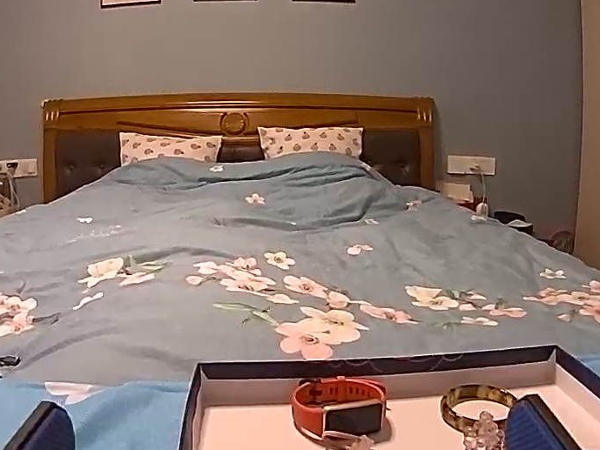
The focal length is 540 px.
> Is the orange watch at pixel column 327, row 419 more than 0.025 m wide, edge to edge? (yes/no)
yes
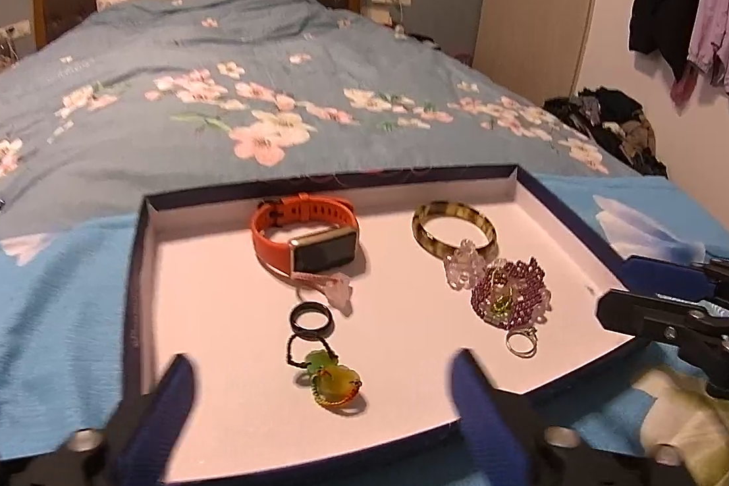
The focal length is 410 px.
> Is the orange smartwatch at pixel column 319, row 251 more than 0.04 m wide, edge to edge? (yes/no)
yes
